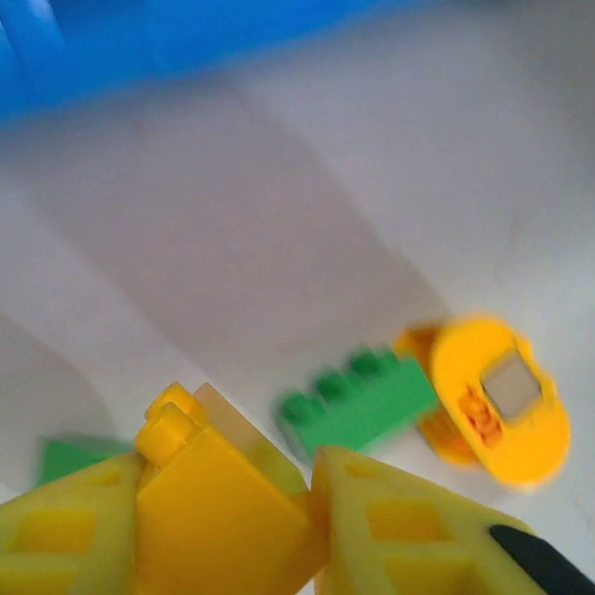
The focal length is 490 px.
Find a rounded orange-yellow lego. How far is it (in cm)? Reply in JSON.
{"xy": [497, 397], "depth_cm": 16.6}
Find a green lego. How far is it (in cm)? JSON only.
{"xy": [361, 402], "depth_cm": 15.9}
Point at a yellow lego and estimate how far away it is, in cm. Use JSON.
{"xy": [215, 513], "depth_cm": 7.5}
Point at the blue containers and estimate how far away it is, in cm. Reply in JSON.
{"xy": [15, 74], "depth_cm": 14.0}
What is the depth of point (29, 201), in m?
0.180
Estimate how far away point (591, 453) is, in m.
0.206
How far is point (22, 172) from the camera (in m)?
0.180
